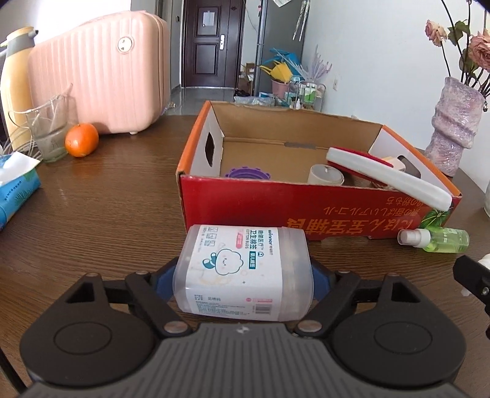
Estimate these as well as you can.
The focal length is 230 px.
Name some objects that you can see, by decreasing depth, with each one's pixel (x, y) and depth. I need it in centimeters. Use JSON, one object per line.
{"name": "red cardboard box", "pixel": [238, 165], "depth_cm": 31.8}
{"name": "orange fruit", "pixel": [82, 139], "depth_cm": 29.4}
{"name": "pink suitcase", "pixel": [117, 65], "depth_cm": 28.7}
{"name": "white tape roll", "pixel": [323, 174], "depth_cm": 27.7}
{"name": "purple plastic lid", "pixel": [244, 172], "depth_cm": 26.9}

